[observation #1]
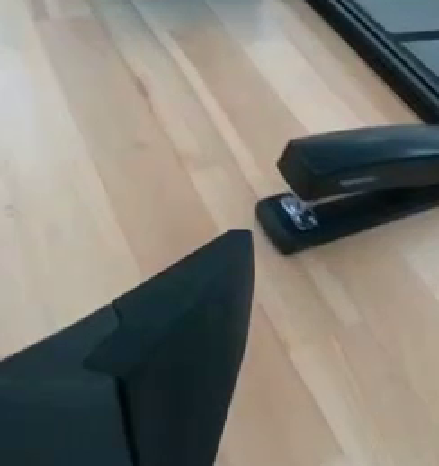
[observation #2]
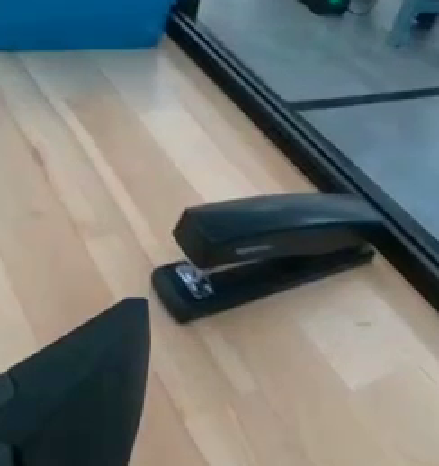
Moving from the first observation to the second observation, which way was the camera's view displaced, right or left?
Right
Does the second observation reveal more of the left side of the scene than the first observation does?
No
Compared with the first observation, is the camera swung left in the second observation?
No
